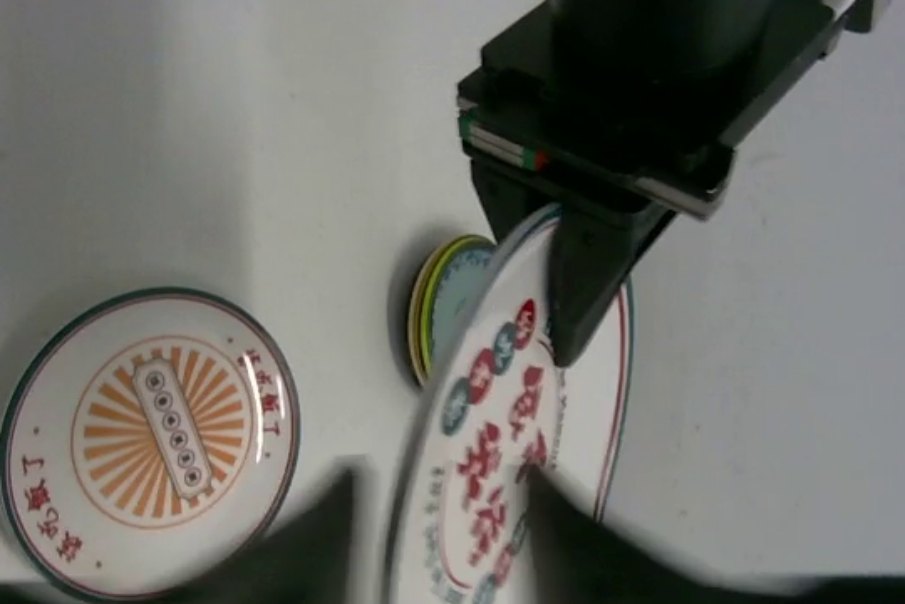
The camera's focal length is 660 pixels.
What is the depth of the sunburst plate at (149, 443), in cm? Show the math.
Actual span ~ 17.9 cm
Edge pixels: (11, 523), (283, 357)
Span in pixels = sqrt((283 - 11)**2 + (523 - 357)**2) = 319 px
Distance from the camera = focal length * actual span / span in pixels = 660 * 17.9 / 319 = 37.0 cm
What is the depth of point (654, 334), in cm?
75.1
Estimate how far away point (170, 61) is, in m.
0.365
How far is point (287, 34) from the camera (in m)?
0.428
